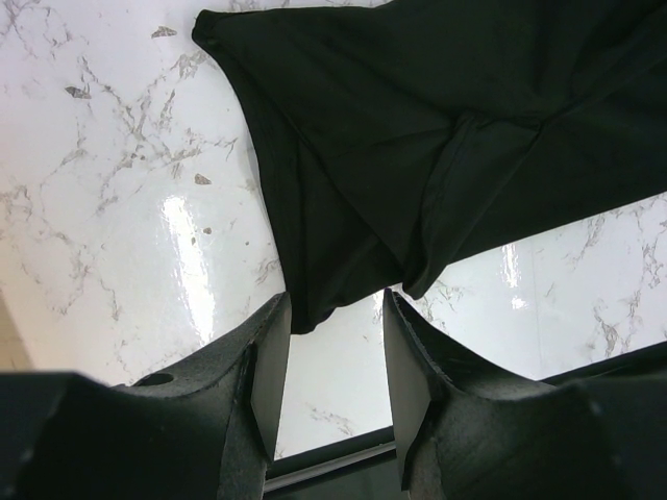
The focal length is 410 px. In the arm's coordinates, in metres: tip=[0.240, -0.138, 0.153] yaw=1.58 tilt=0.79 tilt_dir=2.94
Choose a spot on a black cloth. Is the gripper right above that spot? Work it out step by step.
Black cloth: at (429, 132)
Going straight down, the gripper lands at: (296, 255)
Offset right in the picture ≈ 0.096 m
Offset up in the picture ≈ 0.085 m
Picture right, in the arm's axes = (cos(yaw), sin(yaw)) = (cos(1.58), sin(1.58)) = (-0.009, 1.000)
Picture up, in the arm's axes = (-sin(yaw), cos(yaw)) = (-1.000, -0.009)
Move = offset right * picture right + offset up * picture up = 0.096 * (-0.009, 1.000) + 0.085 * (-1.000, -0.009) = (-0.086, 0.095) m
Goal = tip + move = (0.240, -0.138) + (-0.086, 0.095) = (0.154, -0.043) m
Length of the move = sqrt((-0.086)^2 + 0.095^2) = 0.128 m
Lined up (within 0.02 m)? 0.128 >= 0.02, so no
